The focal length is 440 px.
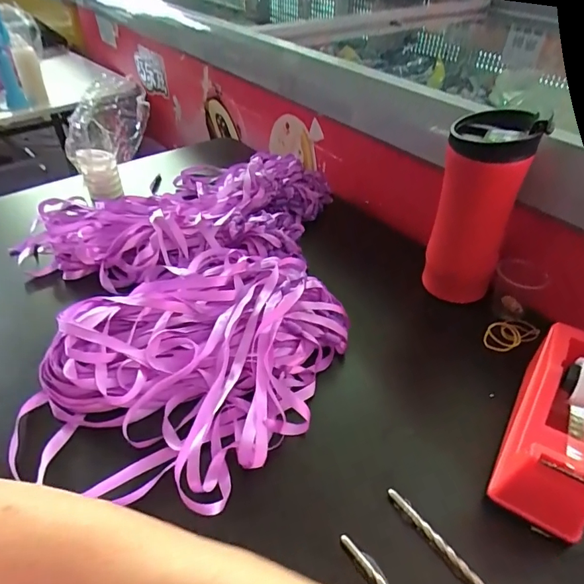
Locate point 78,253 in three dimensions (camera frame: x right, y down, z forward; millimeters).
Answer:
(-249, -45, 516)

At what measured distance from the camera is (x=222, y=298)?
445 mm

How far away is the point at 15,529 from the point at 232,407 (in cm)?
18.1

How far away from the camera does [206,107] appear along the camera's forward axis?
1005 millimetres

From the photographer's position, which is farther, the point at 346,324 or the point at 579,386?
the point at 346,324

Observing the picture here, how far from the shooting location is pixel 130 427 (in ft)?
1.222

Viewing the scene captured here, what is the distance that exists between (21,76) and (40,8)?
103.1 centimetres

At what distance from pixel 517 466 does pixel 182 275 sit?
0.352 meters

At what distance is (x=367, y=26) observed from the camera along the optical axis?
1.013 m

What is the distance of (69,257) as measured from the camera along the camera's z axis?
20.76 inches

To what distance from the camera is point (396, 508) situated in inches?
12.75

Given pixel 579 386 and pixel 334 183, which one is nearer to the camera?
pixel 579 386

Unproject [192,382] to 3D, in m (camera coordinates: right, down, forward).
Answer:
(-0.088, 0.080, 0.392)

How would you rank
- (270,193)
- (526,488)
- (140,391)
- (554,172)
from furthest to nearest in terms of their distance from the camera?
(270,193) > (554,172) > (140,391) > (526,488)

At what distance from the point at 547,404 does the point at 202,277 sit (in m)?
0.328

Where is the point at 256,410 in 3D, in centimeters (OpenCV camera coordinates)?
(-2.8, 9.4, 35.0)

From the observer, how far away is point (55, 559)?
0.206 metres

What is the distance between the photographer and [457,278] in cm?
47.6

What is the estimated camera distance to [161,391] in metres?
0.386

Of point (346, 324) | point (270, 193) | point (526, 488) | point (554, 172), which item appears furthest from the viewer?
point (270, 193)

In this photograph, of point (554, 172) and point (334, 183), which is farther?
point (334, 183)

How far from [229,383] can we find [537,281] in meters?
0.325

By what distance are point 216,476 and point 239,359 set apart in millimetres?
100
